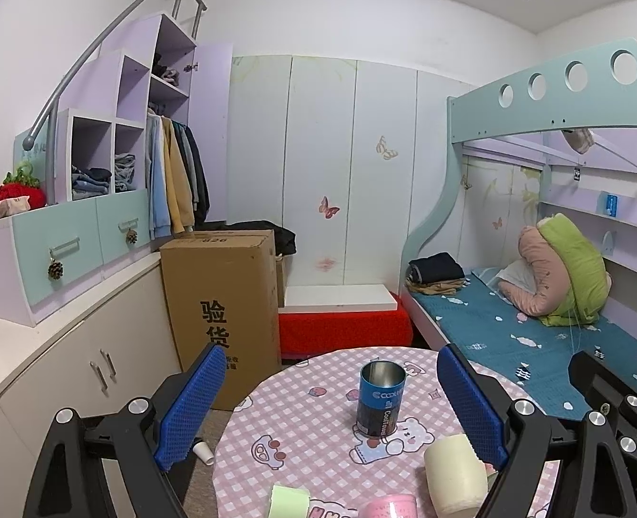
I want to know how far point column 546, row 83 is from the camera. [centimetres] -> It's about 71.3 centimetres away.
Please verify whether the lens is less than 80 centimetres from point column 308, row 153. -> nope
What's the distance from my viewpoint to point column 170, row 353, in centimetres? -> It's 113.5 centimetres away.
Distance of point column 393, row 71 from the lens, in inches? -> Depth: 60.5 inches.
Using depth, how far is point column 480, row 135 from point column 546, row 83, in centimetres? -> Just about 58.3 centimetres.
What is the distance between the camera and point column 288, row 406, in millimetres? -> I'd say 464 millimetres.
